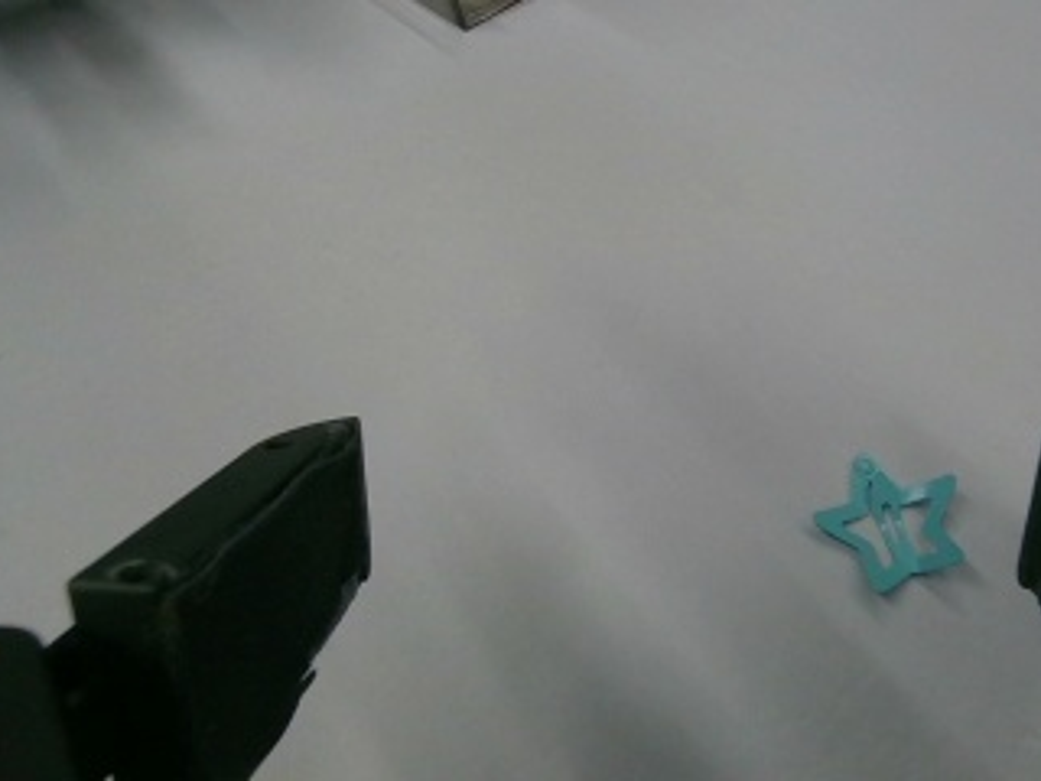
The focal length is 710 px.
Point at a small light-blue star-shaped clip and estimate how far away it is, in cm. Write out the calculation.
Position in the image: (876, 502)
Edge pixels: (853, 464), (944, 566)
Apparent size = sqrt((944 - 853)**2 + (566 - 464)**2) = 137 px
Actual size ~ 2.5 cm
Depth = focal length * actual size / apparent size = 710 * 2.5 / 137 = 13.0 cm
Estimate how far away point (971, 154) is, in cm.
19.8
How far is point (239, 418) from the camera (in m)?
0.168
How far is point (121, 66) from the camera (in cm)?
27.3
